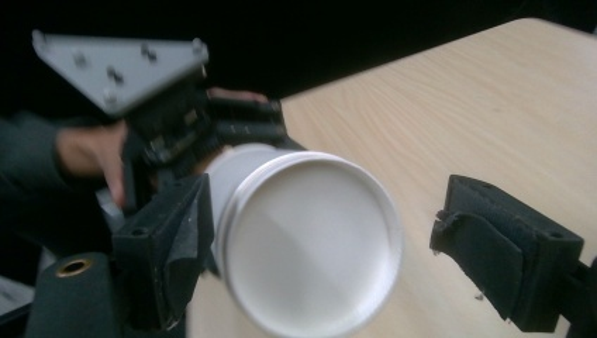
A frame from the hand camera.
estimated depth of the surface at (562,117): 33 cm.
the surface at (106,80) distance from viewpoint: 16 cm.
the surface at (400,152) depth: 35 cm.
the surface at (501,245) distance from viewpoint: 7 cm.
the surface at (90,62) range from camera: 16 cm.
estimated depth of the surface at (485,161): 32 cm.
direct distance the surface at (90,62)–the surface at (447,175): 31 cm.
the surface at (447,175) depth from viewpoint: 31 cm.
